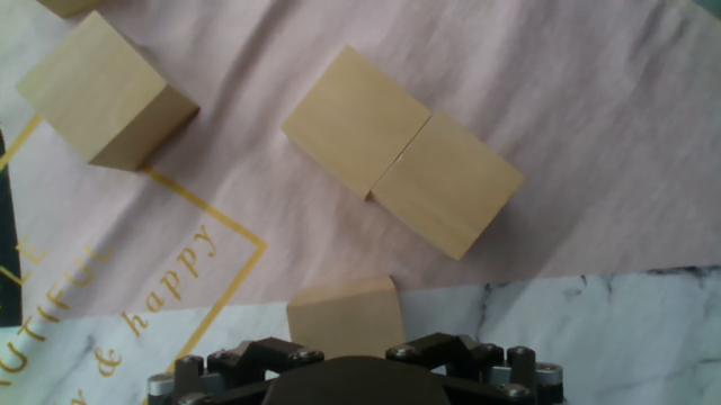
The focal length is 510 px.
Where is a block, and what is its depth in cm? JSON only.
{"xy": [94, 88], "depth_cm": 27.2}
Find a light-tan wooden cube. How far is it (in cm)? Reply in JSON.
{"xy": [344, 315], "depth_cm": 26.7}
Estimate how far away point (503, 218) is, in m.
0.33
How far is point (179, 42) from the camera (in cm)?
33.1
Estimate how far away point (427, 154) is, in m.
0.27
